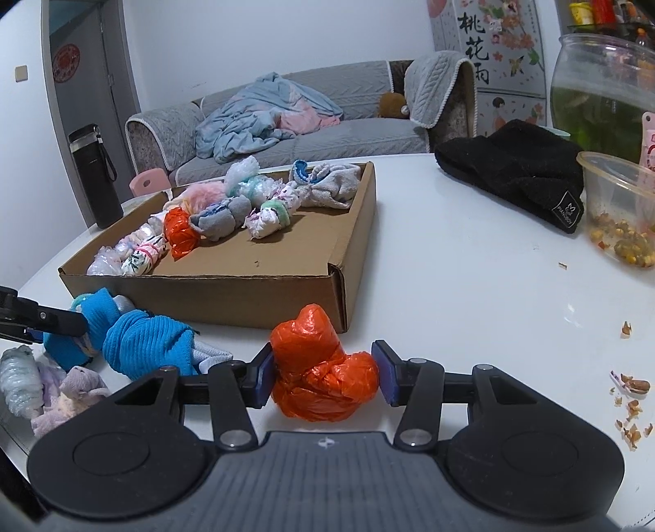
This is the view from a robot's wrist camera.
If I'm looking through this camera, how far away is the point at 386,34? [centimetres] Digits only.
Answer: 135.8
distance camera the point at 106,323
[centimetres] Digits only.
Answer: 19.1
Camera distance of the point at 337,353? [centimetres] Digits only.
Answer: 11.8
Estimate the depth separation of the point at 389,48 relative to the point at 474,263. [centimetres] Digits only.
Answer: 117.9
How far into the scene is the point at 484,175, counting from the camera? [centimetres] Digits only.
Answer: 32.2
Give the depth of the point at 273,268 relative to the camera. [centimetres] Digits only.
Answer: 26.1
Find the distance between the point at 386,34 and the point at 337,353. [centimetres] Digits only.
Answer: 198.4
